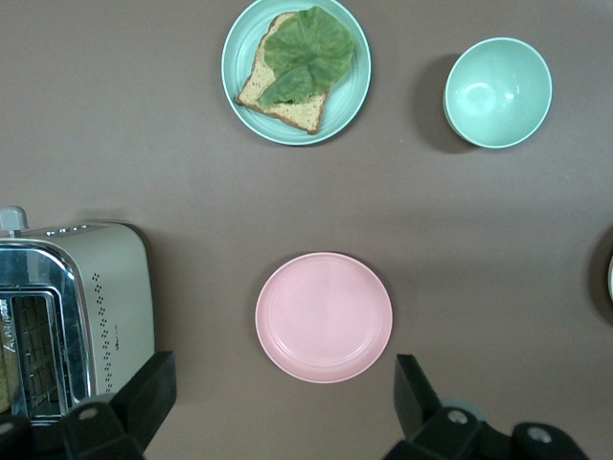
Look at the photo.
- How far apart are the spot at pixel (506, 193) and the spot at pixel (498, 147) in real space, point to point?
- 8.8 centimeters
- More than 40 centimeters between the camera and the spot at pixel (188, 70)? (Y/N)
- Y
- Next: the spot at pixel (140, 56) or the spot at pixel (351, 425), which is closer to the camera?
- The spot at pixel (140, 56)
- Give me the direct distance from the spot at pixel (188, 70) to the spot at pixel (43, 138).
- 23.1 centimeters
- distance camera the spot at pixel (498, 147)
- 47.8 centimeters
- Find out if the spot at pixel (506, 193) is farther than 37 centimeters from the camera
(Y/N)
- Y
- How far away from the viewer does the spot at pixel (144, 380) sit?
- 12.7 centimeters
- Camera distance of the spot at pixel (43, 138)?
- 52.7 centimeters
